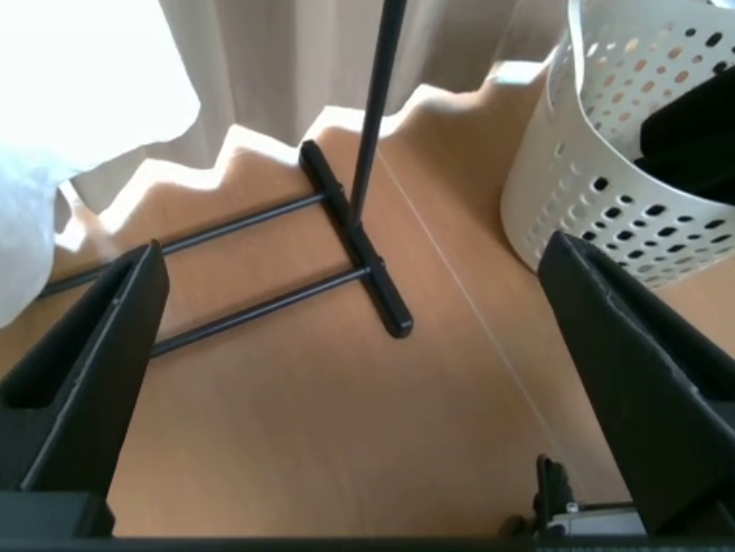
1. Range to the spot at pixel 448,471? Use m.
~0.752m
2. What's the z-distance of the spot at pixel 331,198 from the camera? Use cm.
~91.3cm
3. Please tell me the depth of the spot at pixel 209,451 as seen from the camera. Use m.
~0.722m
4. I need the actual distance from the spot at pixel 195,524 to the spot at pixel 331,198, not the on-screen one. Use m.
~0.564m
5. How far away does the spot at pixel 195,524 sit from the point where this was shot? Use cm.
~67.7cm
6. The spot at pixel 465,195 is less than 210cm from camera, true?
yes
